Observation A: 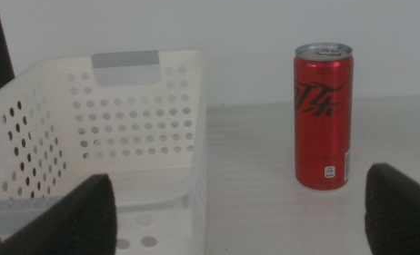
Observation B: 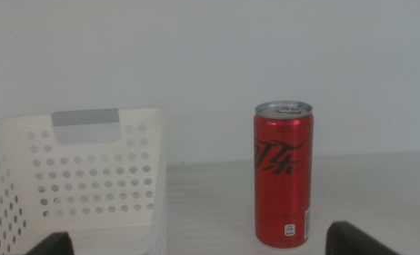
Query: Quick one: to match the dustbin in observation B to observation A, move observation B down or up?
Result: up
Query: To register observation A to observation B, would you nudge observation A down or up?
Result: down
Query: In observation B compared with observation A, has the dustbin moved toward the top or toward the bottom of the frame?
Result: toward the bottom
